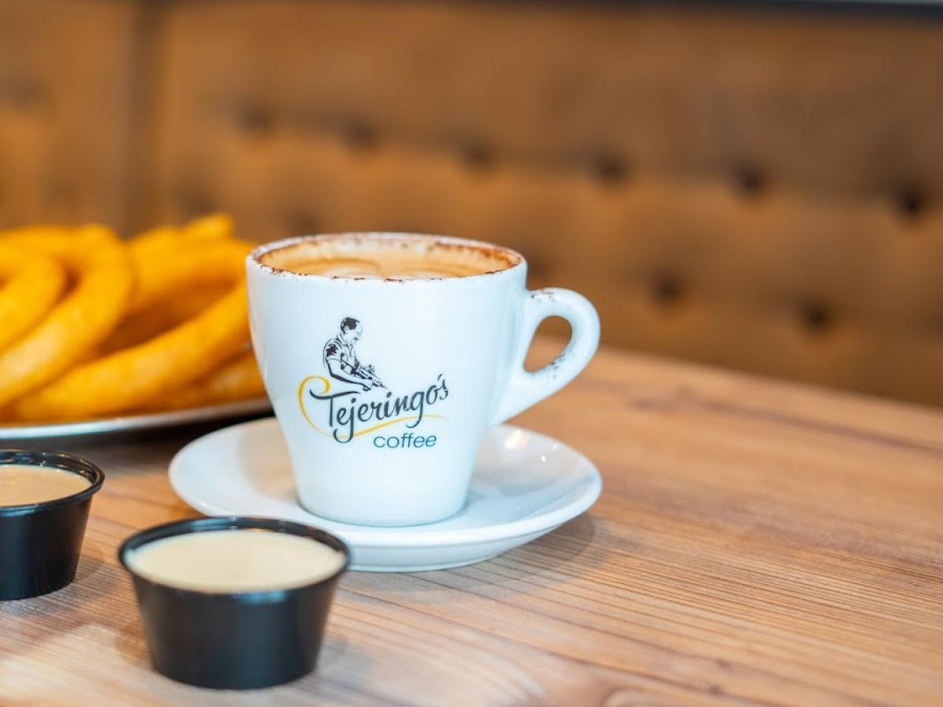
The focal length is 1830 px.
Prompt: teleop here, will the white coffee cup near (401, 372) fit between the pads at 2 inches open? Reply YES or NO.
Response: NO.

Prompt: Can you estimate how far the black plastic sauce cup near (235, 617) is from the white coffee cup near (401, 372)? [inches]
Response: 4.6 inches.

